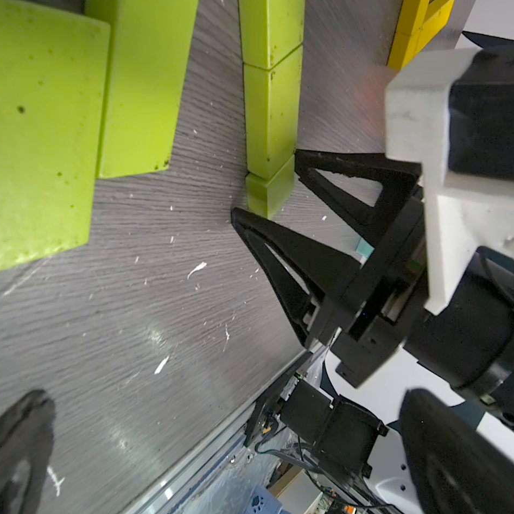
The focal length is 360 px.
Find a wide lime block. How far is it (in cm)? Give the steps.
Position in the image: (28, 50)
Edges: (8, 267), (34, 4)
Size in pixels = √((34 - 8)² + (267 - 4)²) = 264 px
Physical size ≈ 6.0 cm
Depth = focal length × physical size / size in pixels = 360 × 6.0 / 264 = 8.2 cm
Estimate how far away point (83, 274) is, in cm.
13.6
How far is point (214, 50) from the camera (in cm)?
14.3
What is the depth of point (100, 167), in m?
0.109
